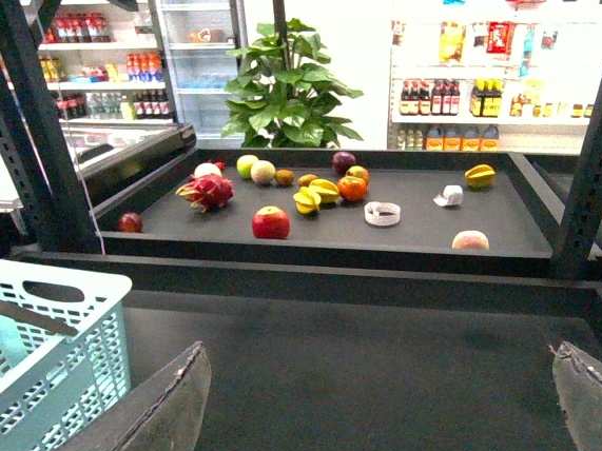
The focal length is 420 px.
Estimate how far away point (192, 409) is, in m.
0.088
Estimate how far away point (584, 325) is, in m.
0.751
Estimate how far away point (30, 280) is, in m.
0.583
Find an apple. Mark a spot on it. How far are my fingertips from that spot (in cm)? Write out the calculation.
Where the fingertips would meet: at (370, 352), depth ~ 10.0 cm
Apple: at (270, 223), depth ~ 103.0 cm
Forward = object depth - fingertip depth = 103.0 - 10.0 = 93.0 cm
Right of the fingertips ~ -17.3 cm
Down from the fingertips ~ -10.5 cm
Distance = sqrt(forward**2 + right**2 + down**2) = sqrt(93.0**2 + (-17.3)**2 + (-10.5)**2) = 95.2 cm
